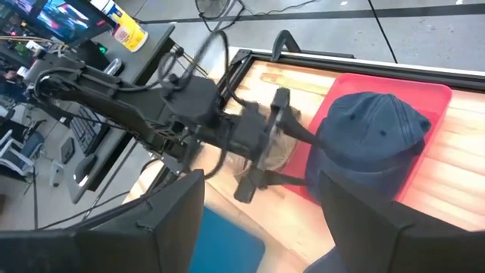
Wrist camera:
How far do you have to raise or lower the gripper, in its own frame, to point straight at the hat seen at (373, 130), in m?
down by 0.065 meters
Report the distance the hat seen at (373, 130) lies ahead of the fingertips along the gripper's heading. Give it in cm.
about 26.3 centimeters
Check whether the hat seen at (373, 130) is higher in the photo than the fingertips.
yes
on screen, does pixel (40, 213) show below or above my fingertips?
below
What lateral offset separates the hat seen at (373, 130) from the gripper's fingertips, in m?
right by 0.193 meters
